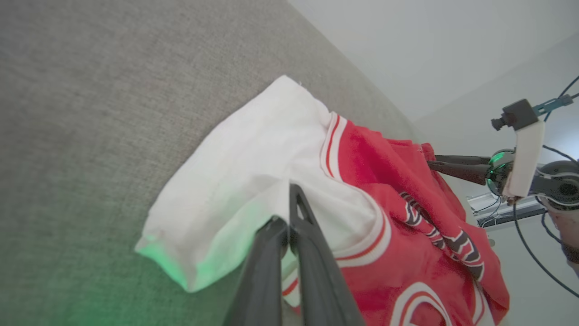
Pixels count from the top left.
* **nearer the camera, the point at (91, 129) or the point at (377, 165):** point at (91, 129)
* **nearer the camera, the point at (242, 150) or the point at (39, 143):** point at (39, 143)
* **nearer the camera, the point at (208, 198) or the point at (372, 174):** point at (208, 198)
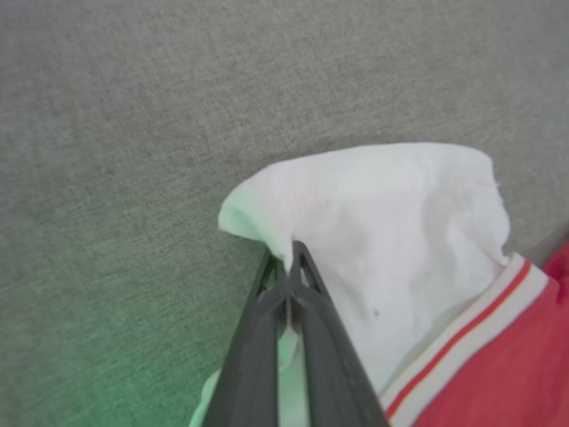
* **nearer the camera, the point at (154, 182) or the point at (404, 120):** point at (154, 182)
